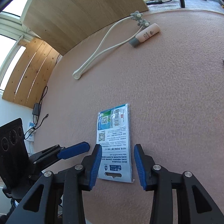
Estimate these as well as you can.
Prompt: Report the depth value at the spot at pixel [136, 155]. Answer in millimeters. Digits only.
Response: 100

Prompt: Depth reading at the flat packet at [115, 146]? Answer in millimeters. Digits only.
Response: 139

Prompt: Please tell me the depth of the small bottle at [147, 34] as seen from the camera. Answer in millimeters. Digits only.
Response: 155

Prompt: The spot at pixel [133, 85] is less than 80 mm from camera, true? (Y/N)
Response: N

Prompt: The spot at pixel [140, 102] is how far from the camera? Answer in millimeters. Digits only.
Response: 141

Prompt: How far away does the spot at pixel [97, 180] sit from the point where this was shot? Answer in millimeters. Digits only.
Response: 145

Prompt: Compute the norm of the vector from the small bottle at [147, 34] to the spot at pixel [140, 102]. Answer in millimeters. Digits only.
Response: 138

